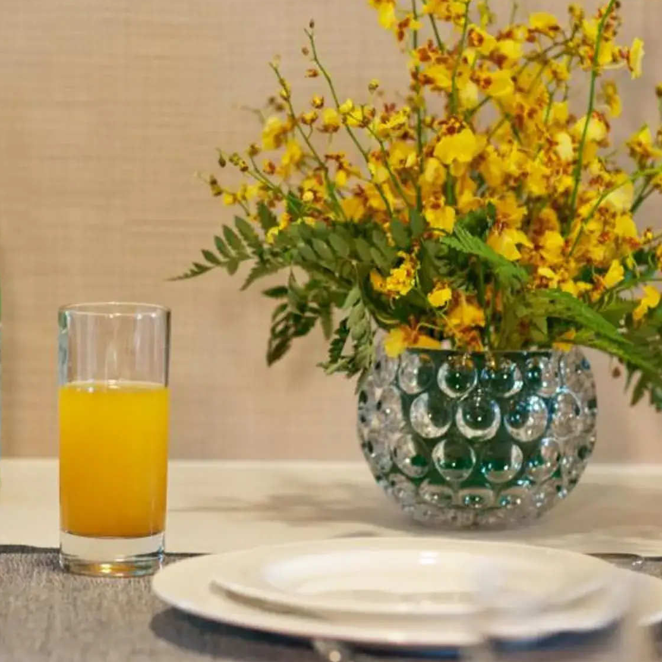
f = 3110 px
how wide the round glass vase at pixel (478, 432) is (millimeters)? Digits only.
145
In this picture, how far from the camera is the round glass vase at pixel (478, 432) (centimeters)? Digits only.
188.9
